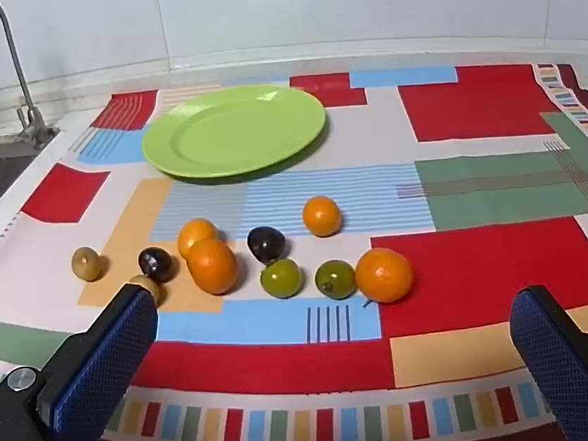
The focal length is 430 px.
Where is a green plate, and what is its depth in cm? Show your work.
Position in the image: (231, 130)
Edges: (142, 149), (324, 113)
Apparent size = √((324 - 142)² + (149 - 113)²) = 186 px
Physical size ≈ 21.7 cm
Depth = focal length · physical size / apparent size = 430 · 21.7 / 186 = 50.2 cm
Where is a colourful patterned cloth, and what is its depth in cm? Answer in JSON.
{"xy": [495, 174], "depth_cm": 40.8}
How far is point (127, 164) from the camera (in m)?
0.471
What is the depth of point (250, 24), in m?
0.593
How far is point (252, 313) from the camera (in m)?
0.286
